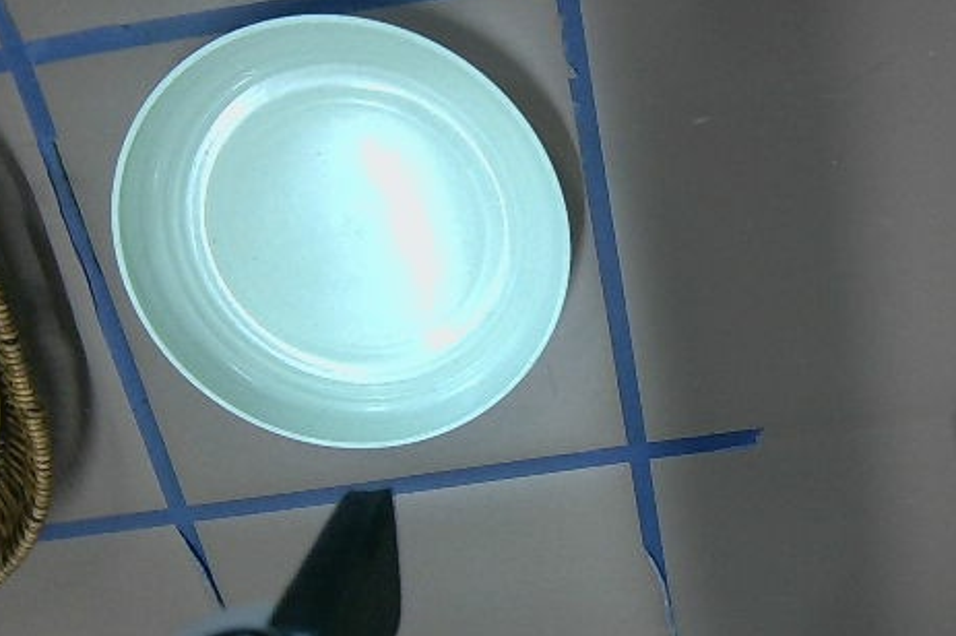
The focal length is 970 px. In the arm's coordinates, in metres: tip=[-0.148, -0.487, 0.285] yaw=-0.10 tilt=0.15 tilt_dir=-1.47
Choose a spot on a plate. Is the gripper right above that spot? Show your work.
Plate: pixel (343, 240)
Going straight down, the gripper lands at: (634, 141)
Error right in the picture ≈ -0.132 m
Error up in the picture ≈ -0.040 m
Picture right, in the arm's axes = (cos(yaw), sin(yaw)) = (cos(-0.10), sin(-0.10)) = (0.995, -0.100)
Picture up, in the arm's axes = (-sin(yaw), cos(yaw)) = (0.100, 0.995)
Move = error right × picture right + error up × picture up = -0.132 × (0.995, -0.100) + (-0.040) × (0.100, 0.995) = (-0.135, -0.027) m
New position = tip + move = (-0.148, -0.487) + (-0.135, -0.027) = (-0.283, -0.514) m
Length of the move = √((-0.135)² + (-0.027)²) = 0.138 m
Lined up (within 0.02 m)? 0.138 ≥ 0.02, so no
